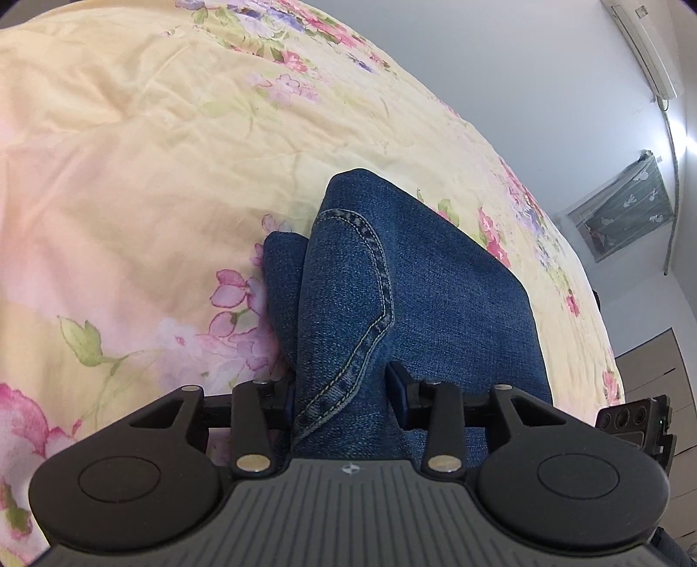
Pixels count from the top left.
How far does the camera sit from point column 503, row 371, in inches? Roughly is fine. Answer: Close to 8 inches.
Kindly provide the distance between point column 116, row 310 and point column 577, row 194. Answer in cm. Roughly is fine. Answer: Best guess: 284 centimetres.
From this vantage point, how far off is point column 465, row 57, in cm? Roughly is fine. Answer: 144 centimetres or so.
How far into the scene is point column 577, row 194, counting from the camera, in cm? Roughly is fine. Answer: About 205 centimetres from the camera.
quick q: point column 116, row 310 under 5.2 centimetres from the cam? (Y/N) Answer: N
